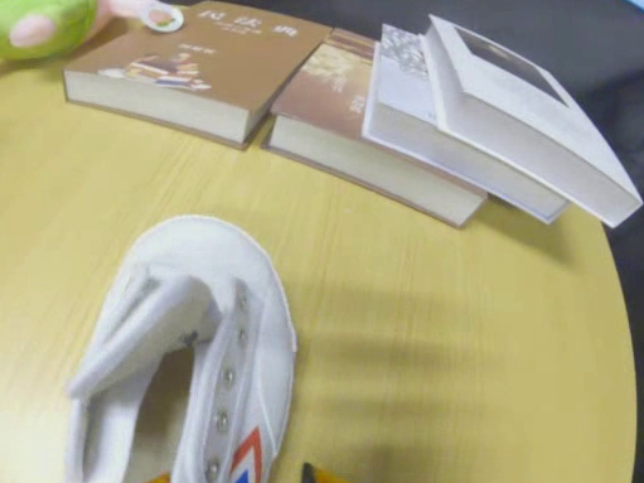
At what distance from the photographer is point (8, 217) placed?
8.15 inches

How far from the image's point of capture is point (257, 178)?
27.8 cm

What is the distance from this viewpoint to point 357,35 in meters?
0.443

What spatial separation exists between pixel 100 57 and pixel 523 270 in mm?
395

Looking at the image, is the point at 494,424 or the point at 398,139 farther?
the point at 398,139

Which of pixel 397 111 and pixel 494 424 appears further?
pixel 397 111

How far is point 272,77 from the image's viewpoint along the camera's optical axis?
30.9 centimetres

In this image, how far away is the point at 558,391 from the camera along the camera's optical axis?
24.2 centimetres

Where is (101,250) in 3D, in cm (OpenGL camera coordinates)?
(-12.4, -0.2, -21.1)

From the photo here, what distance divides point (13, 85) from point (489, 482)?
53.1 cm

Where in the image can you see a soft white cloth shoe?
[189,352]

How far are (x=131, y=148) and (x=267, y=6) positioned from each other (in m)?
0.530

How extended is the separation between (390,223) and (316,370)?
133mm

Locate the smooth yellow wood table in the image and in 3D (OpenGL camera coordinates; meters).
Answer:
(454, 377), at (0.081, -0.088, -0.223)

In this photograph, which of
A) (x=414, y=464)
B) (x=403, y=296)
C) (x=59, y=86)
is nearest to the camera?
(x=414, y=464)

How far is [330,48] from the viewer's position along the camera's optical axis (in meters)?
0.387

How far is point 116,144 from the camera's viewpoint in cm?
26.8

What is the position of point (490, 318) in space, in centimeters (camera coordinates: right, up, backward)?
(11.6, -5.4, -26.0)

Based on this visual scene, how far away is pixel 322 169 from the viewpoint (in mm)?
301
